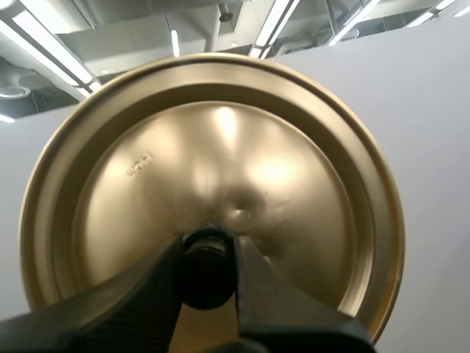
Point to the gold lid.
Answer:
(221, 147)

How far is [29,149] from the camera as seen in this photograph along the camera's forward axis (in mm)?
335

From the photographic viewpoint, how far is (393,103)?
392 millimetres

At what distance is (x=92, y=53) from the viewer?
1.67m

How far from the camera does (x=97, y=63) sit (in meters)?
1.77

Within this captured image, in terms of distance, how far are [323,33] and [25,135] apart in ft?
7.68

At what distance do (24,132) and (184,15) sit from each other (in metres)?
1.50

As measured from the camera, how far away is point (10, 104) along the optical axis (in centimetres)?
181.6

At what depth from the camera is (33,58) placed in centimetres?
140.7

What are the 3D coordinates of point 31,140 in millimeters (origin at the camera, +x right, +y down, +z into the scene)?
(-249, -42, 336)

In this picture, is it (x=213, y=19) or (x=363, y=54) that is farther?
(x=213, y=19)

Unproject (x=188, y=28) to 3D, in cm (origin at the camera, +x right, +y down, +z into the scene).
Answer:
(-30.9, -87.8, 168.9)

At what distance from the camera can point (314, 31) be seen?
86.08 inches

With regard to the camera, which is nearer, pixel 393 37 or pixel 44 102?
pixel 393 37

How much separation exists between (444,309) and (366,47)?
40.7cm

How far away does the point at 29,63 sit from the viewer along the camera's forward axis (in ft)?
4.83

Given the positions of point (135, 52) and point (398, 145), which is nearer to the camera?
point (398, 145)

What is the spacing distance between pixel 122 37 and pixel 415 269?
70.21 inches
